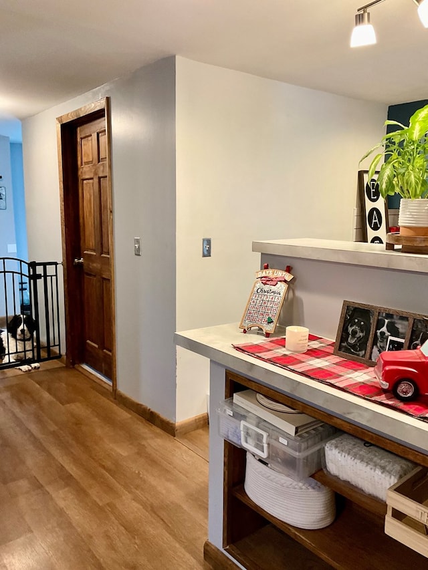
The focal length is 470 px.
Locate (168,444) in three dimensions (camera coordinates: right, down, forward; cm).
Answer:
(-27, 97, 283)

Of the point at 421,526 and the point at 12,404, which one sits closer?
the point at 421,526

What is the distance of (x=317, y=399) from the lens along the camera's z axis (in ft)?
4.09

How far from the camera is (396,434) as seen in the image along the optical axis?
1.07 meters

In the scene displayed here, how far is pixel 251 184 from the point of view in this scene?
120 inches

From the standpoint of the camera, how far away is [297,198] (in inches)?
134

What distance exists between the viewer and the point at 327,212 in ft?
12.0

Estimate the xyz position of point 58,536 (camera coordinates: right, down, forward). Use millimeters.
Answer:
(-678, 1096, 2037)

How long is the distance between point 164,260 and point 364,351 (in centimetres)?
161

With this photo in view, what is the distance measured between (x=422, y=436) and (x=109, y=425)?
2.43m

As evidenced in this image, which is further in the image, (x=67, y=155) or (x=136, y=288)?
(x=67, y=155)

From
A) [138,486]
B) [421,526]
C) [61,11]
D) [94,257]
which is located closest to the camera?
[421,526]

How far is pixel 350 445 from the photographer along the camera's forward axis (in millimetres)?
1317

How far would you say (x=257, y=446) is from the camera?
148 centimetres

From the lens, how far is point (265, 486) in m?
1.59

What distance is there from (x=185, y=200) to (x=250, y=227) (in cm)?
57

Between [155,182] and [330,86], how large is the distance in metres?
1.48

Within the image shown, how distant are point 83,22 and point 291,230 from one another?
190 cm

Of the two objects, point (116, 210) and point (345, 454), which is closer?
point (345, 454)

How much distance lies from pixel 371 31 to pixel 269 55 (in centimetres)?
98

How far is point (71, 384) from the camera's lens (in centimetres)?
378

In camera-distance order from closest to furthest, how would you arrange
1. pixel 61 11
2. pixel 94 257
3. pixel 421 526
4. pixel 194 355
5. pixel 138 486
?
pixel 421 526
pixel 61 11
pixel 138 486
pixel 194 355
pixel 94 257

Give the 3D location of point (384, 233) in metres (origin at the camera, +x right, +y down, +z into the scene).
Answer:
(1.45, -0.44, 3.96)
